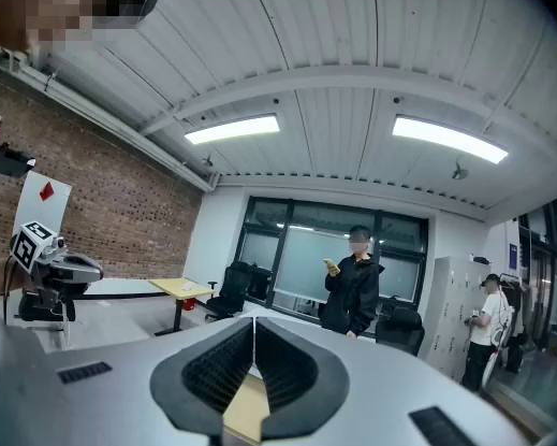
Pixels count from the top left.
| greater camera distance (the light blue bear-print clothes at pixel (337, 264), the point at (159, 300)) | not in frame |
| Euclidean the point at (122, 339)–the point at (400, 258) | 4.3 metres |
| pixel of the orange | orange not found |
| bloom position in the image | no bloom in this image |
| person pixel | (350, 278) |
